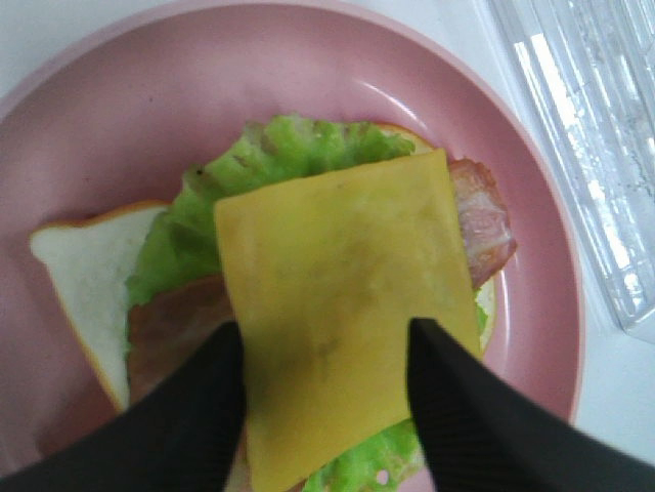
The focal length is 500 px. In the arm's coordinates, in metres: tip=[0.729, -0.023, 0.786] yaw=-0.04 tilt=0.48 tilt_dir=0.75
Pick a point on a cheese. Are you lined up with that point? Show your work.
Cheese: at (338, 306)
Going straight down, the gripper lands at: (316, 350)
Gap right in the picture: about 0.007 m
Gap up in the picture: about 0.010 m
Picture right, in the arm's axes = (cos(yaw), sin(yaw)) = (cos(-0.04), sin(-0.04)) = (0.999, -0.040)
Picture up, in the arm's axes = (-sin(yaw), cos(yaw)) = (0.040, 0.999)
Move = gap right * picture right + gap up * picture up = 0.007 * (0.999, -0.040) + 0.010 * (0.040, 0.999) = (0.007, 0.010) m
Goal = tip + move = (0.729, -0.023) + (0.007, 0.010) = (0.736, -0.013) m
Length of the move = sqrt(0.007^2 + 0.010^2) = 0.012 m
Lined up (within 0.02 m)? 0.012 < 0.02, so yes
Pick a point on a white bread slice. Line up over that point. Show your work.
White bread slice: at (82, 256)
Going straight down, the gripper lands at: (316, 350)
Gap right in the picture: about -0.054 m
Gap up in the picture: about 0.022 m
Picture right, in the arm's axes = (cos(yaw), sin(yaw)) = (cos(-0.04), sin(-0.04)) = (0.999, -0.040)
Picture up, in the arm's axes = (-sin(yaw), cos(yaw)) = (0.040, 0.999)
Move = gap right * picture right + gap up * picture up = -0.054 * (0.999, -0.040) + 0.022 * (0.040, 0.999) = (-0.053, 0.024) m
Goal = tip + move = (0.729, -0.023) + (-0.053, 0.024) = (0.676, 0.001) m
Length of the move = sqrt((-0.053)^2 + 0.024^2) = 0.058 m
Lined up to begin with (within 0.02 m)? 0.058 >= 0.02, so no
